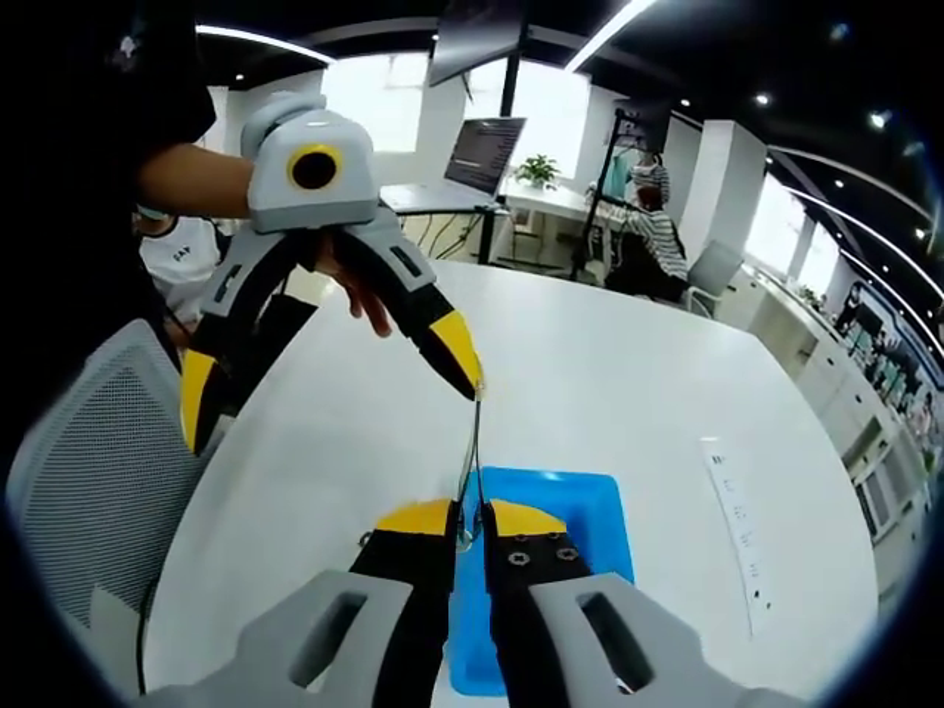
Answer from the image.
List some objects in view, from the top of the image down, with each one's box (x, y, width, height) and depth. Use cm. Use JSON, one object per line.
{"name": "laptop", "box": [381, 118, 144, 97], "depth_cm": 72.5}
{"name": "green potted plant", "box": [515, 153, 44, 36], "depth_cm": 254.5}
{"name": "white office desk", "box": [490, 178, 134, 101], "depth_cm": 192.2}
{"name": "gray mesh chair", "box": [683, 240, 60, 79], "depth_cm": 165.1}
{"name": "blue plastic tray", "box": [447, 468, 187, 228], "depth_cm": 24.0}

